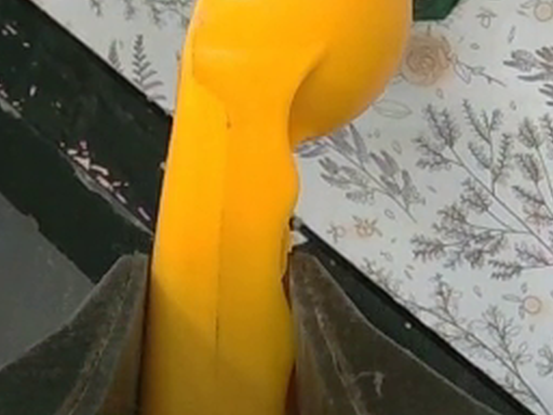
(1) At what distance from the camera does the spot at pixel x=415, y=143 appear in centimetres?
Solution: 45.9
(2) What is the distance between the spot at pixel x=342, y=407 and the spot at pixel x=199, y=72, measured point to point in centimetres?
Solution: 8.1
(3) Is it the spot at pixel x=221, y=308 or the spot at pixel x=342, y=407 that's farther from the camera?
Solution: spot at pixel x=221, y=308
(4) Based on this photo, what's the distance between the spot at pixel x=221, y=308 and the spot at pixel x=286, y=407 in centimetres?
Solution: 1.7
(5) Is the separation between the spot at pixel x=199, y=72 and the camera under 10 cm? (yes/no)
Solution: no
